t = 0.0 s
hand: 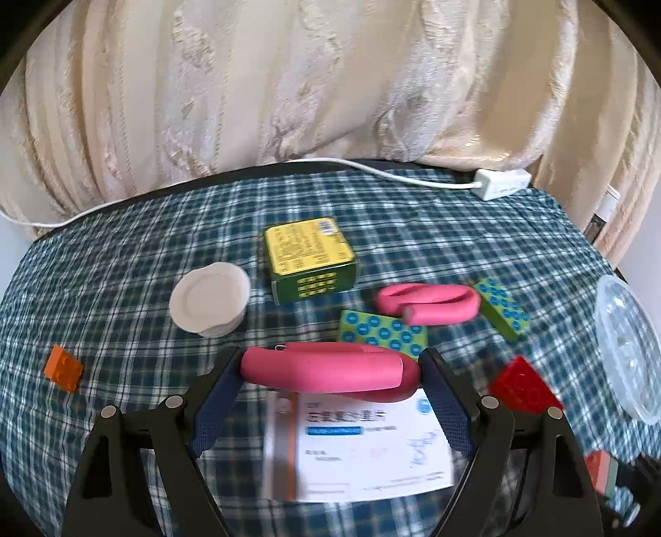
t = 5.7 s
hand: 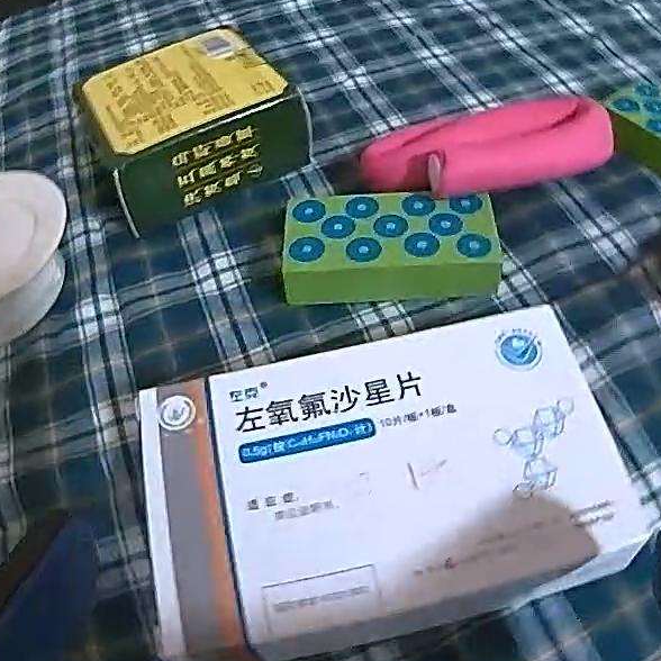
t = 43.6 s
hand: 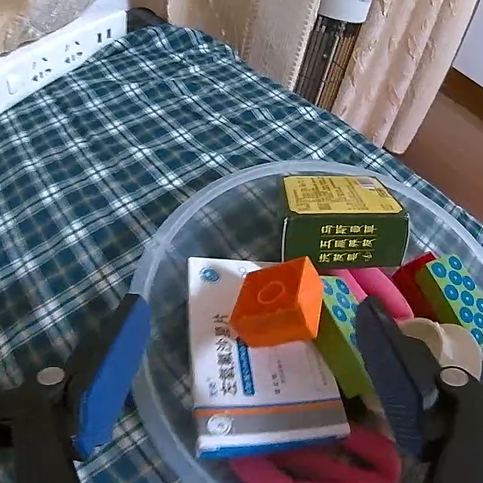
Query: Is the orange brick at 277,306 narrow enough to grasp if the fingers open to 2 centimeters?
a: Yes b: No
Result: b
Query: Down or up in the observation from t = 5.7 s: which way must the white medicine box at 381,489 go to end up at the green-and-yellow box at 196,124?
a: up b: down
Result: a
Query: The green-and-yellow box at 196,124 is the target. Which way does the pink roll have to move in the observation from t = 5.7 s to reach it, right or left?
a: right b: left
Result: b
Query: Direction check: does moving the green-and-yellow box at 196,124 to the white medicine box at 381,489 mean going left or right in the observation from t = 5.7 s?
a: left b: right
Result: b
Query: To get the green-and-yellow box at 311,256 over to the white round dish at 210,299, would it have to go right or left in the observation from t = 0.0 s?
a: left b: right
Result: a
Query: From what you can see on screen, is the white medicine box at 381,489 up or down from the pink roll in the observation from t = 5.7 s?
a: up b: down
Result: b
